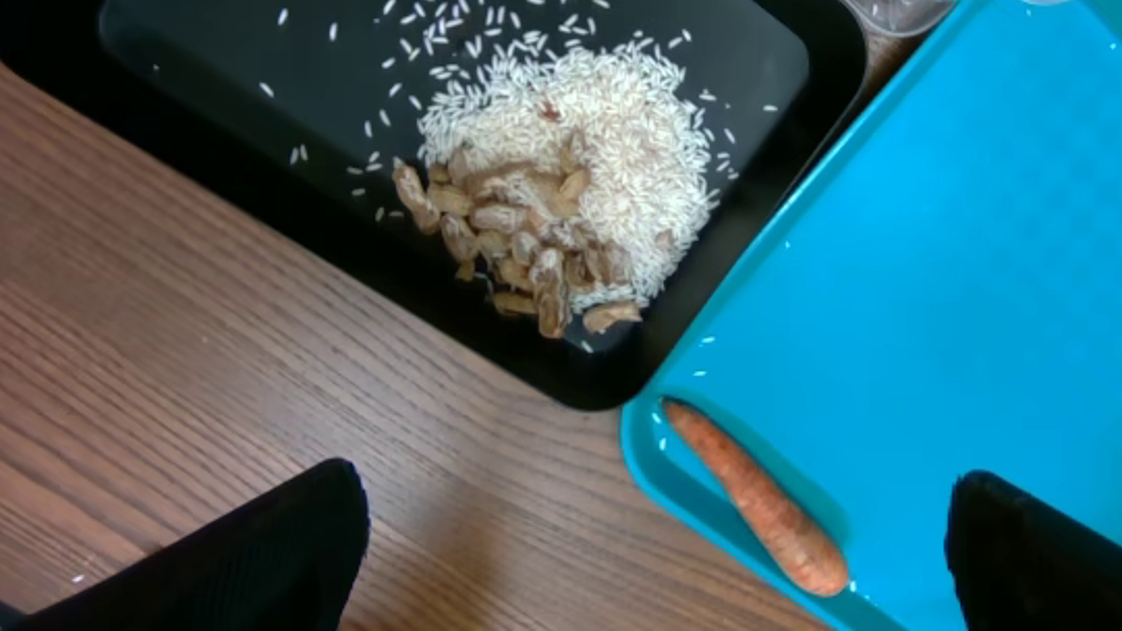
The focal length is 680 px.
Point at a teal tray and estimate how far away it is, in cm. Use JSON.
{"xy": [1015, 306], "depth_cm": 31.4}
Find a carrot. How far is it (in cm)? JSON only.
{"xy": [803, 549], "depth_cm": 30.6}
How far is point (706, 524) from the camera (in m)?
0.322
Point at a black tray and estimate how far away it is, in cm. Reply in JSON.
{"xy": [148, 40], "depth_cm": 26.5}
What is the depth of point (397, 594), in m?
0.330
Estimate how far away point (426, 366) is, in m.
0.304
